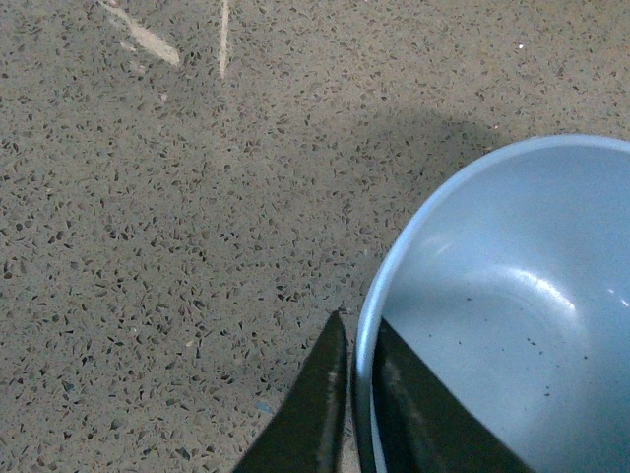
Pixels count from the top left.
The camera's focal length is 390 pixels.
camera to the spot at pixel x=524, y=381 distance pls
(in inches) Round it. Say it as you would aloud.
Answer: five inches
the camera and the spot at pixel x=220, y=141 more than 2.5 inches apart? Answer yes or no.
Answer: yes
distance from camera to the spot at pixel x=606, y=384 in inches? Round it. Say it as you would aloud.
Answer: five inches
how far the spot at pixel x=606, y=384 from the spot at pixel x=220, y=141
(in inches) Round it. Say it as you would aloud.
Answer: six inches
